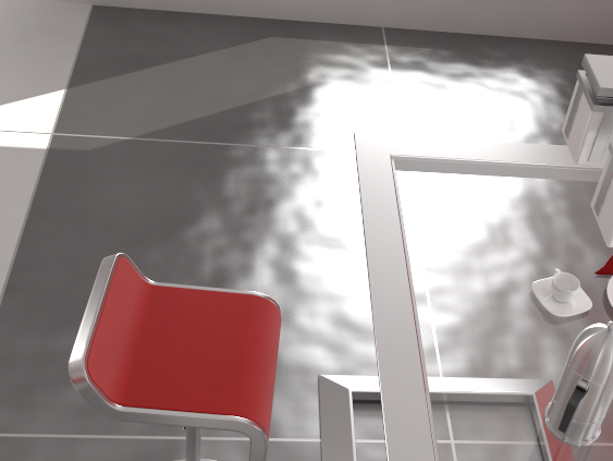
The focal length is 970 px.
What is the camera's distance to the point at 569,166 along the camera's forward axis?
2.54 metres

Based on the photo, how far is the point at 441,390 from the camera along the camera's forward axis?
6.36 feet

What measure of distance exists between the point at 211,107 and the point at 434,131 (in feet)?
3.32

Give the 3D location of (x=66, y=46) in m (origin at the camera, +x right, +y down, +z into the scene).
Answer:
(-1.13, -0.87, 4.60)

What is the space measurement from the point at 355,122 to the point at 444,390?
8.31ft

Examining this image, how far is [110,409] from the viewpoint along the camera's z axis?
2.16 meters

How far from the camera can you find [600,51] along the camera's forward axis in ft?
16.5

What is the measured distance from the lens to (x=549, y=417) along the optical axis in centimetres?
189

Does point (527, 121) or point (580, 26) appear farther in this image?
point (580, 26)

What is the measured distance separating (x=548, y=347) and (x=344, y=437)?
111 centimetres

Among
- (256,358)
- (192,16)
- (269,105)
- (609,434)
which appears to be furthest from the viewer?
(192,16)

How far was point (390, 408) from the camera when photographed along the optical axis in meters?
1.90

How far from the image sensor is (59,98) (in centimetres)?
428

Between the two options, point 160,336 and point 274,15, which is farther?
point 274,15

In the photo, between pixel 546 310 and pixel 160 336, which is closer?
pixel 546 310

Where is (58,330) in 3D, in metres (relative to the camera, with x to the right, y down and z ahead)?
(-0.82, 0.33, 3.29)

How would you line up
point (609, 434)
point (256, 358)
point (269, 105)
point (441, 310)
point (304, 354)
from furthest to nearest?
1. point (269, 105)
2. point (304, 354)
3. point (256, 358)
4. point (441, 310)
5. point (609, 434)

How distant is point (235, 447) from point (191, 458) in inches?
17.6

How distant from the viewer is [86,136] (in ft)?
13.4

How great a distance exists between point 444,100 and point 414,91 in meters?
0.16

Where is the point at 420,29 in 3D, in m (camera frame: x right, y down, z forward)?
(0.60, -1.06, 5.03)

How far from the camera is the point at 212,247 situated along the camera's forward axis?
3.65 m

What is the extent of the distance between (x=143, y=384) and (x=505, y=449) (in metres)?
0.84
